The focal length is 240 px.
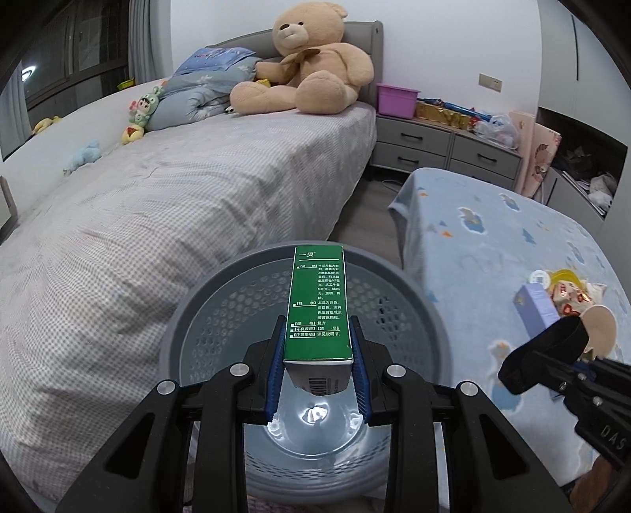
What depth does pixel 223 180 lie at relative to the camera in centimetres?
35.6

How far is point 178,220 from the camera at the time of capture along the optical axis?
0.929ft

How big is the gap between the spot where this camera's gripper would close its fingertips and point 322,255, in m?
0.045

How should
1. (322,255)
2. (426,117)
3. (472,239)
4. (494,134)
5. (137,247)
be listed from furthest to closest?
(426,117) > (494,134) > (472,239) > (137,247) > (322,255)

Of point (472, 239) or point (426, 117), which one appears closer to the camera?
point (472, 239)

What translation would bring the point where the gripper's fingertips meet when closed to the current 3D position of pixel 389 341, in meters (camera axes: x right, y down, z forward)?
(0.090, 0.054, 0.152)

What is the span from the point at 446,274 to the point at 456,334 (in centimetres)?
8.9

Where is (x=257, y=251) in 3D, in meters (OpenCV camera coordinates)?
(-0.068, -0.021, 0.272)

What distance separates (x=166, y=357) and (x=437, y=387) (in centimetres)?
20.8

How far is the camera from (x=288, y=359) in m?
0.095

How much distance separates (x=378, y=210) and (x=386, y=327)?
103.4 cm

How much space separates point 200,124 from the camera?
34.93 inches

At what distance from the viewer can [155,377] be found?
22.9 cm

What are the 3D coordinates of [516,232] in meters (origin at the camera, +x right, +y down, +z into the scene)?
(0.395, -0.073, 0.357)

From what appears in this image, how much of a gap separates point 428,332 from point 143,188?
1.610 feet

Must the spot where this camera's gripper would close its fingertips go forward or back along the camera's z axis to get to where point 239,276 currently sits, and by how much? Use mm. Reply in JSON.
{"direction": "forward", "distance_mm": 140}

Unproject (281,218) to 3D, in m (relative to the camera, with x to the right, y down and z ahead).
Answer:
(-0.071, -0.102, 0.481)

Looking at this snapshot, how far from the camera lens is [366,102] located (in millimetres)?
1181

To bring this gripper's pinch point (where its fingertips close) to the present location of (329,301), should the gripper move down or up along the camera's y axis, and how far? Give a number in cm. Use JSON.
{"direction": "up", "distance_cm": 1.9}

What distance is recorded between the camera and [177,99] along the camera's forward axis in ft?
3.052

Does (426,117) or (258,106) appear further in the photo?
(426,117)

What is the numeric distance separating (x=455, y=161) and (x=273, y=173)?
4.020 ft

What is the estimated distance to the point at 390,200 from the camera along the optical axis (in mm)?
1295

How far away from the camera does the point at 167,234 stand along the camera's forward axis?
26.6 centimetres

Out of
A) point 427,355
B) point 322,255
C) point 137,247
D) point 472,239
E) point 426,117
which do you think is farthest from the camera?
point 426,117

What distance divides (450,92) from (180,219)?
1.718 metres

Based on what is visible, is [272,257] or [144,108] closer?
[272,257]
